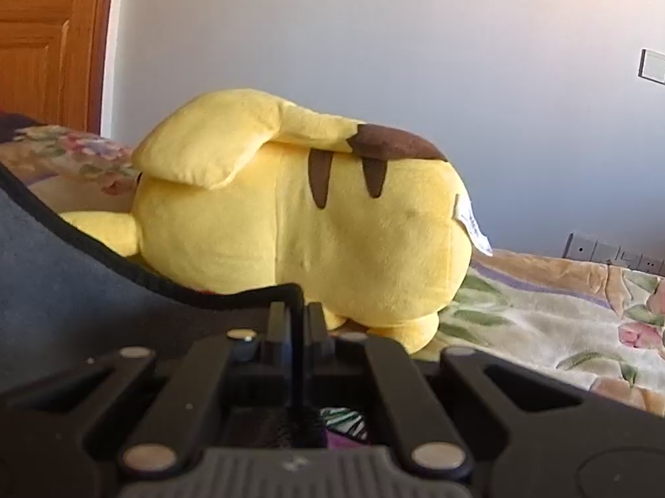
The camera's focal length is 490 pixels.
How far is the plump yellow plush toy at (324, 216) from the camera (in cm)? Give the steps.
Physical span: about 36.5 cm
Edge pixels: (132, 160), (470, 260)
Apparent span = sqrt((470 - 132)^2 + (260 - 160)^2) = 352 px
Distance from the camera = focal length * physical span / apparent span = 490 * 36.5 / 352 = 50.8 cm
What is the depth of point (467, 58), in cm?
135.9
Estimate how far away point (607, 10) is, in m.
1.148
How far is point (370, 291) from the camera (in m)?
0.475
